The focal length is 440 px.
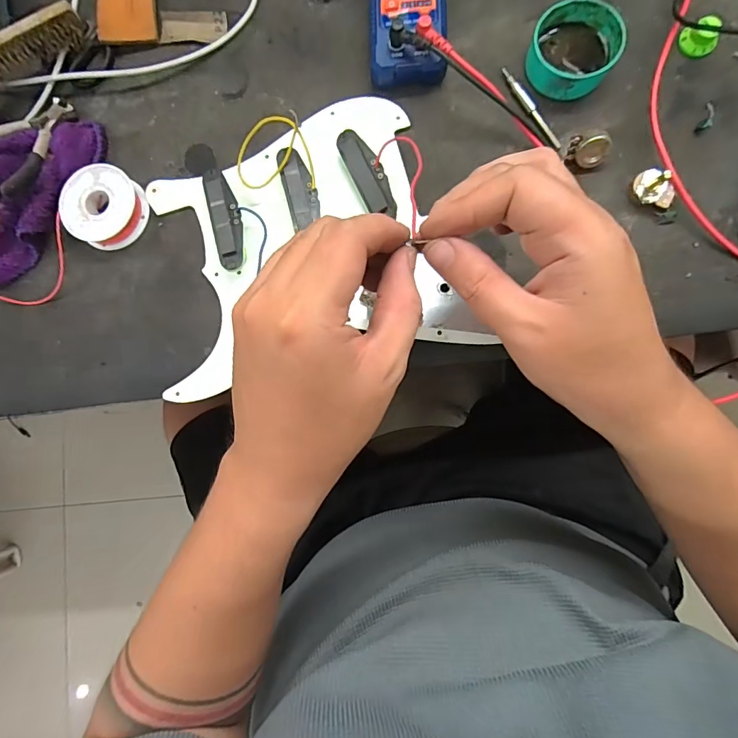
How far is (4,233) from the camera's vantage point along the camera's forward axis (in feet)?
1.077

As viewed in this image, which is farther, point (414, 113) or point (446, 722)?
point (414, 113)

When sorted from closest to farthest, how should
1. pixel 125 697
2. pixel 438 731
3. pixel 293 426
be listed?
1. pixel 293 426
2. pixel 438 731
3. pixel 125 697

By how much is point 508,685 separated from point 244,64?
47.5 cm

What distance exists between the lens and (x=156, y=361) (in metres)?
0.335

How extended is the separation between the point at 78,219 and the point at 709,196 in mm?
471

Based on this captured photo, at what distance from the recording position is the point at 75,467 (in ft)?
3.651

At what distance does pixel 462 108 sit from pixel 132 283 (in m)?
0.294

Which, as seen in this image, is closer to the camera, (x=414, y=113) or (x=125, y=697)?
(x=125, y=697)

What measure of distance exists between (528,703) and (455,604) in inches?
2.90

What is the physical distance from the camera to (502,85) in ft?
1.097

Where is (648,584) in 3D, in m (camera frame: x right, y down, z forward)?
(0.238, 0.183, 0.404)

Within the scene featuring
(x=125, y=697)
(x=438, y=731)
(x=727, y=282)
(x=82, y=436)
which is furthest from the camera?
(x=82, y=436)

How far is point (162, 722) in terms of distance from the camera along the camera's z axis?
0.274 m

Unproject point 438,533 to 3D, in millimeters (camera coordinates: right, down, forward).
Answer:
(59, 142, 397)

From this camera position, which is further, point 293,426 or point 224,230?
point 224,230

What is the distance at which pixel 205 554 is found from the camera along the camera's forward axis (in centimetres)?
25.2

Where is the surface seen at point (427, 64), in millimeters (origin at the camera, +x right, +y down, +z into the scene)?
(42, -227, 318)

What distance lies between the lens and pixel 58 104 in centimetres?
34.4

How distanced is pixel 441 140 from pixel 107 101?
0.937ft

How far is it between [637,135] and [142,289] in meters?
0.393

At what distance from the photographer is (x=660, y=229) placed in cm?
32.6

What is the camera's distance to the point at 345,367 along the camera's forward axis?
195 millimetres
